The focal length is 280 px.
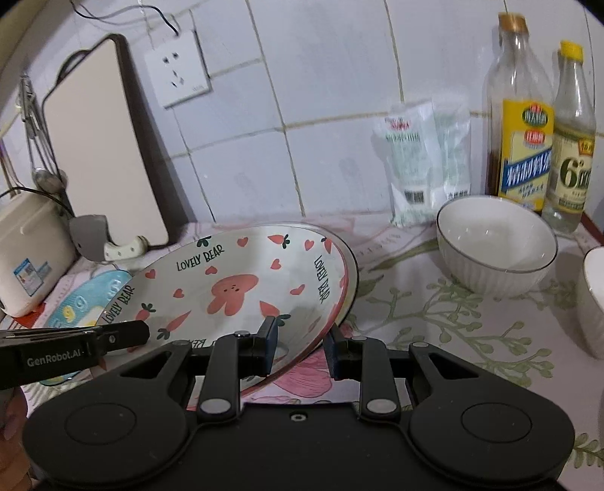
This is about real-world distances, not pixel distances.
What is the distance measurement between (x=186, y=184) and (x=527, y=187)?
47.2 centimetres

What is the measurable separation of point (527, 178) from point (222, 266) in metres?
0.334

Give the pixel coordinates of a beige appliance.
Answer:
(30, 257)

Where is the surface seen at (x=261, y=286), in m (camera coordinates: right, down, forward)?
(-0.027, 0.018, 0.210)

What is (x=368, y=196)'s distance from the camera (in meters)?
0.359

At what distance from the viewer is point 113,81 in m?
0.277

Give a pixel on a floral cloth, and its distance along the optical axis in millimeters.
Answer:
(453, 321), 207 millimeters

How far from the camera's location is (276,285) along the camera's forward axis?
205 millimetres

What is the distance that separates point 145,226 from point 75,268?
24.4 centimetres

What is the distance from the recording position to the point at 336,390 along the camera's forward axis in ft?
0.622

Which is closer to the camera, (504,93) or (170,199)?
(504,93)

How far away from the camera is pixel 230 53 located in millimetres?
266

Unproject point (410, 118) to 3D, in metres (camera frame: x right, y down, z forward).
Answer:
(0.121, -0.157, 0.258)

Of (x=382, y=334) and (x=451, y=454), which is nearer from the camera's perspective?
(x=451, y=454)

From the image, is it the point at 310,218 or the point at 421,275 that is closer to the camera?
the point at 421,275

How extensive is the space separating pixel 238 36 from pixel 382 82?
0.179m

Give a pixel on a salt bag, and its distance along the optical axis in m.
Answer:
(427, 159), 0.269 m

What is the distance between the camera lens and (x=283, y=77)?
0.921ft

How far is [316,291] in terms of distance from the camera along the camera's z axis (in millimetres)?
176

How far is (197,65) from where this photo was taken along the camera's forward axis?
0.905ft
